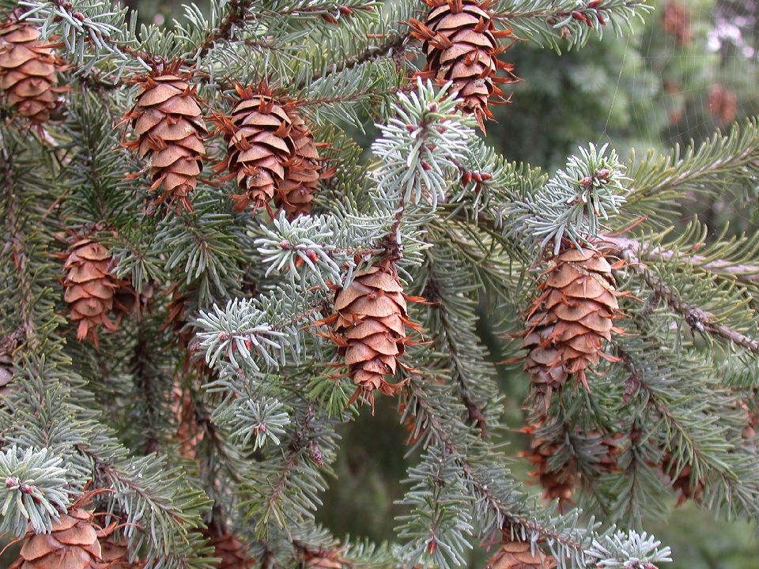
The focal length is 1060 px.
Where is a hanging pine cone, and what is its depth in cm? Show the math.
Pixel: (570, 319)
Opposite edges: (541, 403), (594, 248)
Span in the image = sqrt((594 - 541)^2 + (403 - 248)^2) = 164 px
Actual span: about 7.0 cm
Depth = focal length * actual span / span in the image = 1060 * 7.0 / 164 = 45.2 cm
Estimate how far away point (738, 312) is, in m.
0.487
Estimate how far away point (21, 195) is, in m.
0.538
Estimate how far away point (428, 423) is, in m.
0.503
